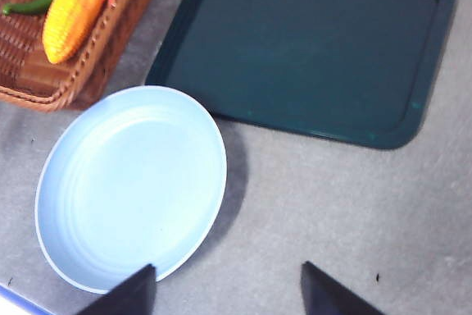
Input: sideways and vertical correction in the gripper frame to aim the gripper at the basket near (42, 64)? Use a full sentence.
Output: In the tool frame, pointing the fingers straight at the basket near (42, 64) calls for a shift of 0.226 meters to the left and 0.046 meters up.
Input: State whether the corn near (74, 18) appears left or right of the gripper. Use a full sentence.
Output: The lateral correction needed for the corn near (74, 18) is to the left.
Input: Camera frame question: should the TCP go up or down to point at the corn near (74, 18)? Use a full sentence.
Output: In this camera frame, the fingers aim at the corn near (74, 18) once they move up.
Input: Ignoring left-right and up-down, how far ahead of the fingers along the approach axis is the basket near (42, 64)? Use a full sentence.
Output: Moving straight along its axis, the tool tip reaches the level of the basket near (42, 64) after 0.372 meters.
